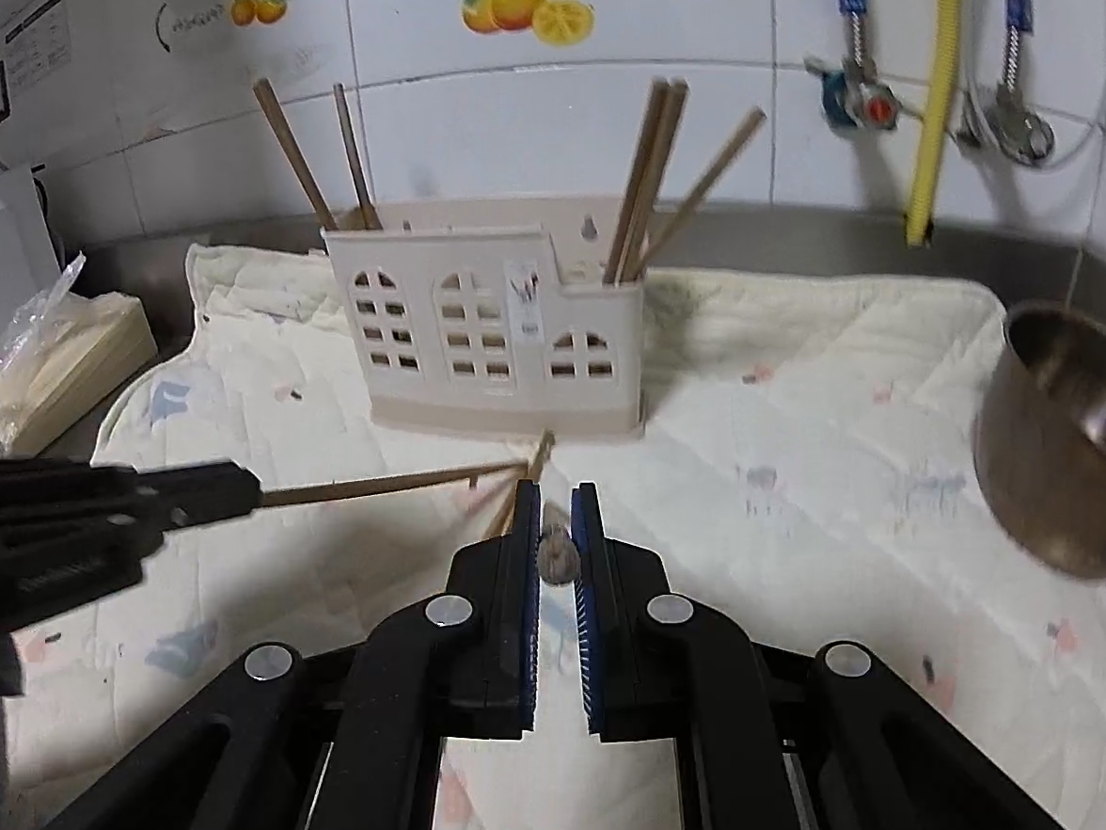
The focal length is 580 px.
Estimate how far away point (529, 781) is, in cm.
18.2
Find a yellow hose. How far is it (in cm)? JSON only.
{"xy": [943, 93], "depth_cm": 32.1}
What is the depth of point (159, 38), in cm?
42.2
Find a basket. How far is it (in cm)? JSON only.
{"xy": [483, 319], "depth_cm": 33.3}
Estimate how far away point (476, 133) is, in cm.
43.5
